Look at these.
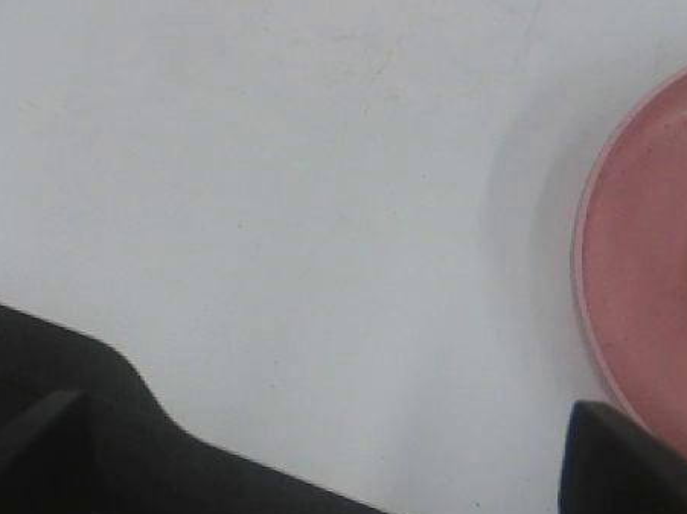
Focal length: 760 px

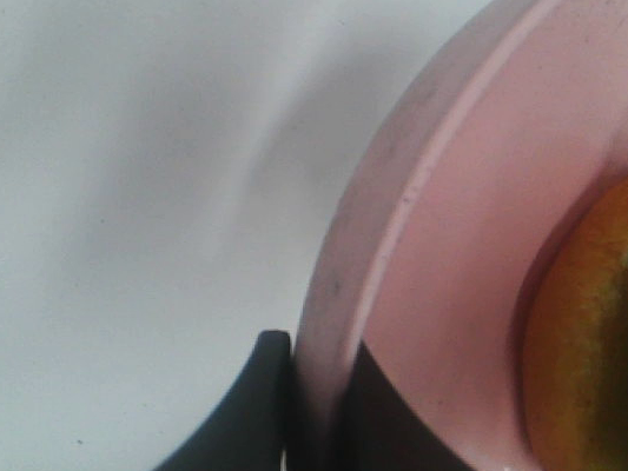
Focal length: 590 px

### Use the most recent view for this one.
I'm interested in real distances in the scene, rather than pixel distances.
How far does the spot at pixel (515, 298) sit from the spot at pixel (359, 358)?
Roughly 6.9 centimeters.

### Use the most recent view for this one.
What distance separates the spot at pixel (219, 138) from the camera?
20.1 centimeters.

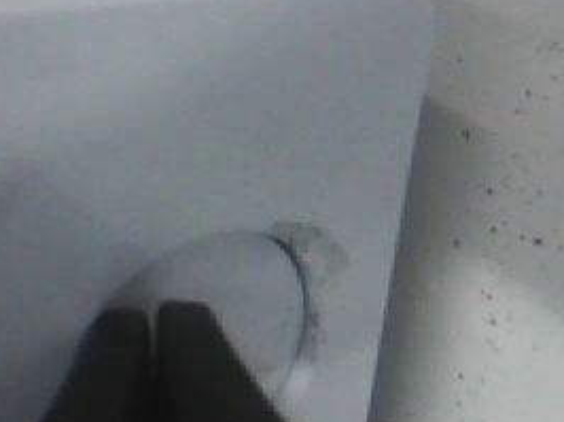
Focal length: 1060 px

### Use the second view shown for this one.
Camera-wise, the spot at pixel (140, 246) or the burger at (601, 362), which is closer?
The burger at (601, 362) is nearer.

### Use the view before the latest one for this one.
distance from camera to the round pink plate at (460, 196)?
13.4 centimeters.

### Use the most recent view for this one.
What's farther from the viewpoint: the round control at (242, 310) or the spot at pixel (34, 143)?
The farther one is the round control at (242, 310).

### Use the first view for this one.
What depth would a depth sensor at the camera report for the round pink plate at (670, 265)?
Looks like 32.2 centimeters.

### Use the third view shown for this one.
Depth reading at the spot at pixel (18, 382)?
10.9 centimeters, roughly.

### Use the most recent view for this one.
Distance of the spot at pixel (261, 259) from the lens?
That's 12.0 centimeters.

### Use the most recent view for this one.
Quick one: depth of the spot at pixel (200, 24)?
10.3 centimeters from the camera.

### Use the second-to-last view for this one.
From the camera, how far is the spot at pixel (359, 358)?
It's 10.2 centimeters away.

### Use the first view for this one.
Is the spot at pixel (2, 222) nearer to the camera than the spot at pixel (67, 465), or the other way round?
The spot at pixel (67, 465), by the look of it.

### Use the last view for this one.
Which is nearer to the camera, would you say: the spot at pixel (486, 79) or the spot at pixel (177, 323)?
The closer one is the spot at pixel (177, 323).

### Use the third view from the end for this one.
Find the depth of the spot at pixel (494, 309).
Its depth is about 32.5 centimeters.

